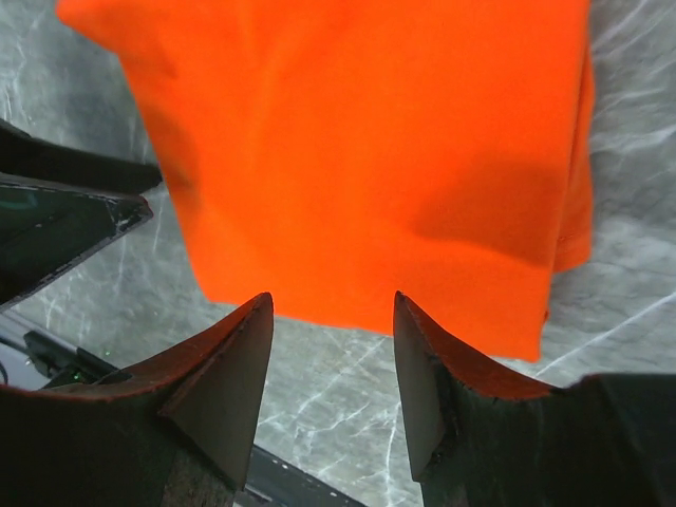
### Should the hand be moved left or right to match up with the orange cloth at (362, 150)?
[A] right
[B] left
[A]

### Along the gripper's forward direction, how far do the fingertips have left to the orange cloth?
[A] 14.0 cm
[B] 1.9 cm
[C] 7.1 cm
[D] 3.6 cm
[C]

